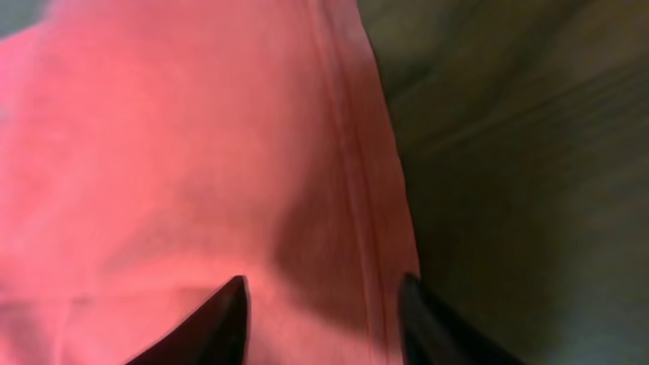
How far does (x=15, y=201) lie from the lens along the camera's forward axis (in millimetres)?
180

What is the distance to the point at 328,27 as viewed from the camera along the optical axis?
0.112 meters

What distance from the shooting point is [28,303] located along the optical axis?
6.77 inches

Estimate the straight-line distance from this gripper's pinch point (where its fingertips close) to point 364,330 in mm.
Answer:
22

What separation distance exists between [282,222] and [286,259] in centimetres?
1.3

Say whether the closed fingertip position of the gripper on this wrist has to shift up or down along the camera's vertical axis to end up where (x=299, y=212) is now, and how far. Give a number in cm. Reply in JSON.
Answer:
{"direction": "up", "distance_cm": 2.4}

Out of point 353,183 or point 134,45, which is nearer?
point 353,183

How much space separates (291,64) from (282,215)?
2.12 inches

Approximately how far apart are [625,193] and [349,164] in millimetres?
72

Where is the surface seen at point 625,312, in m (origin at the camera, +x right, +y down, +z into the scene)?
(0.075, 0.033, 0.081)

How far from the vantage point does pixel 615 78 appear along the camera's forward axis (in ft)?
0.270

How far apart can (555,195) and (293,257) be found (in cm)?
8.0

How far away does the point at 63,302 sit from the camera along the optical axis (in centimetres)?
16.2

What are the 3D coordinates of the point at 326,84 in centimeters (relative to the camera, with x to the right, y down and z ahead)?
(0.2, -3.3, 11.2)

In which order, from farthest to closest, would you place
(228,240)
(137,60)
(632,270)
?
(137,60)
(228,240)
(632,270)

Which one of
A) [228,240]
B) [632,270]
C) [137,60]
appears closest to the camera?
[632,270]

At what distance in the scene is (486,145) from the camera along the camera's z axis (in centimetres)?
9.3

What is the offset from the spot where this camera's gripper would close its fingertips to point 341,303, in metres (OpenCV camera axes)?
(0.007, 0.006, 0.013)

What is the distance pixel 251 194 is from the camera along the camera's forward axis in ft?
0.400

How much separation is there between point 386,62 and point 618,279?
0.279 feet

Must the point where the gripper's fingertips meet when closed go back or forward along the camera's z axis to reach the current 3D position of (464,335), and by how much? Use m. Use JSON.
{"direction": "back", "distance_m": 0.034}

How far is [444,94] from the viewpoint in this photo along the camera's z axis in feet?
0.321

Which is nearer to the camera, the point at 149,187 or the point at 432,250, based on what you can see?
the point at 432,250

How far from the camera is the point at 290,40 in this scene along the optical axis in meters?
0.118

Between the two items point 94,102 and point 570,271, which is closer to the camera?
point 570,271

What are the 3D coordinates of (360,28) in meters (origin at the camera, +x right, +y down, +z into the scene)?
(0.013, -0.050, 0.108)

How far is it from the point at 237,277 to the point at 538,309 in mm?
82
